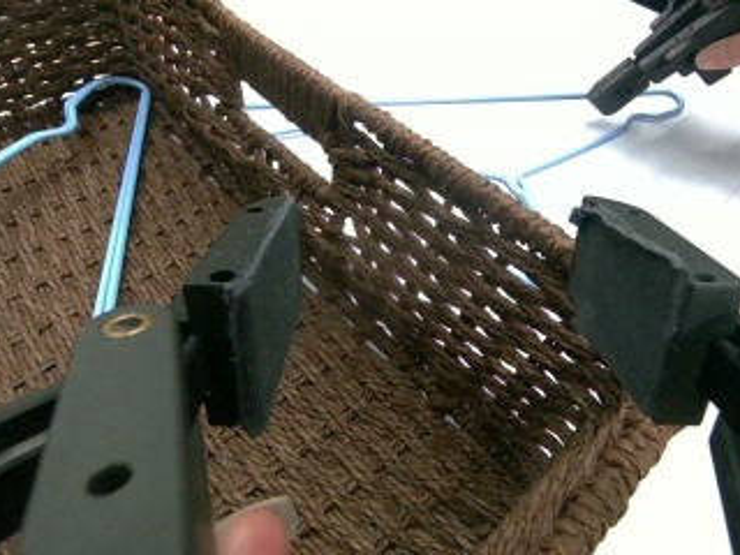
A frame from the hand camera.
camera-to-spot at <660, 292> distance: 8.1cm
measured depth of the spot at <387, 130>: 17.9cm
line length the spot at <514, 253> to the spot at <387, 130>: 6.5cm
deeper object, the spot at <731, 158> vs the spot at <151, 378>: The spot at <731, 158>
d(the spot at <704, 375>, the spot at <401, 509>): 15.0cm
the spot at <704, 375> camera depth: 7.8cm
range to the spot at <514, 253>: 15.4cm
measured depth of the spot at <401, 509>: 19.9cm
